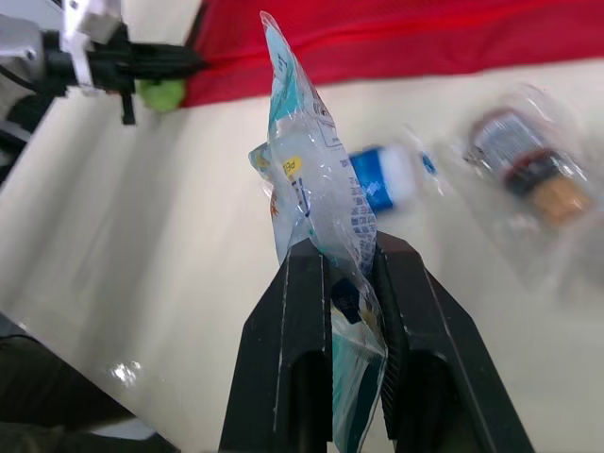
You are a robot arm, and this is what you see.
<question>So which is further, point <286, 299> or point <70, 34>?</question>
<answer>point <70, 34></answer>
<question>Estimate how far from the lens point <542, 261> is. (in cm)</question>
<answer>16.6</answer>
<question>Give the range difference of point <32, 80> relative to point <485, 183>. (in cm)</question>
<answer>14.1</answer>
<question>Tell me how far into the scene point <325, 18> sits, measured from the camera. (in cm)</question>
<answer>30.3</answer>
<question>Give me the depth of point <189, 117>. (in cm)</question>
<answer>37.2</answer>
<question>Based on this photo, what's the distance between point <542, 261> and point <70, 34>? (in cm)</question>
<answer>38.8</answer>
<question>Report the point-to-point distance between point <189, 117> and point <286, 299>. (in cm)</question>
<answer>34.7</answer>
